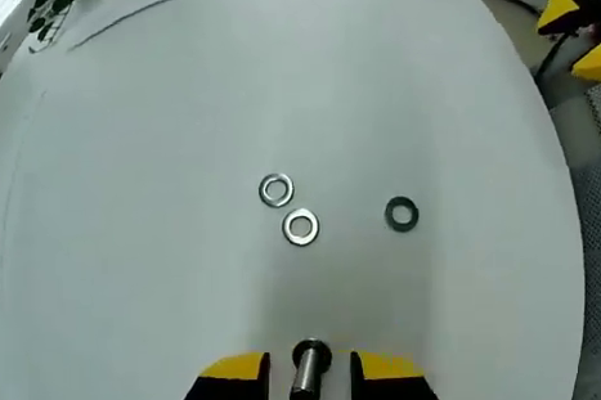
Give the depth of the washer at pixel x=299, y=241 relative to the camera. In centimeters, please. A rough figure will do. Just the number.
14
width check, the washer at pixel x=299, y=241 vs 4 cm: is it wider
No
